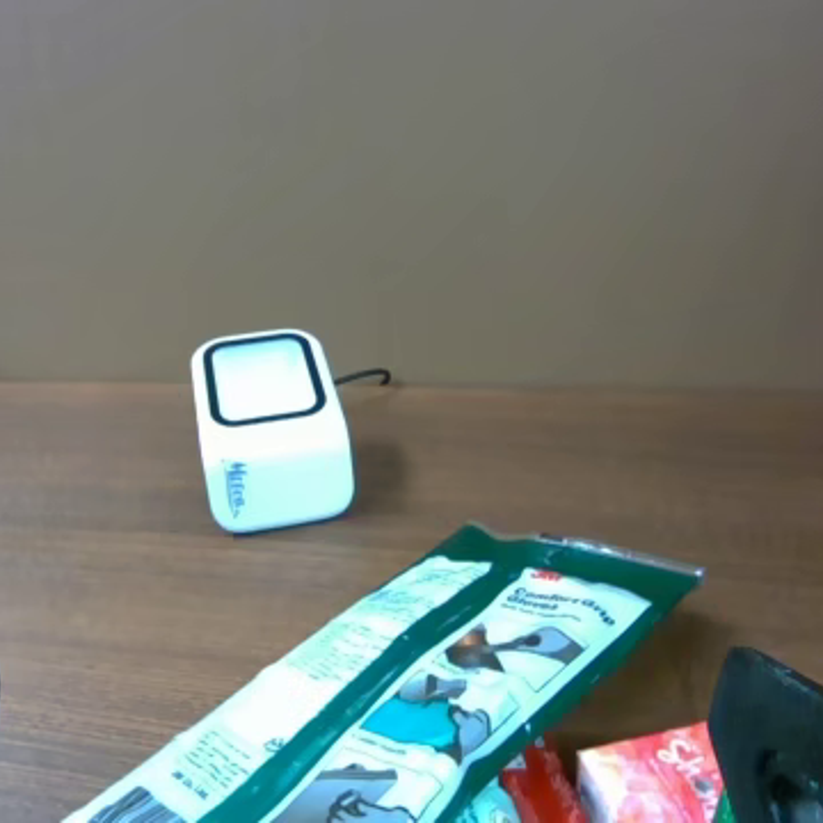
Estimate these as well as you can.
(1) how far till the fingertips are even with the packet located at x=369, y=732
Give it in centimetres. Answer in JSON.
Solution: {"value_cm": 12.6}
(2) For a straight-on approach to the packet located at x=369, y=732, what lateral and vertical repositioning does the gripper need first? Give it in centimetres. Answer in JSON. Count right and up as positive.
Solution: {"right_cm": 0.5, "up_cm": -14.9}
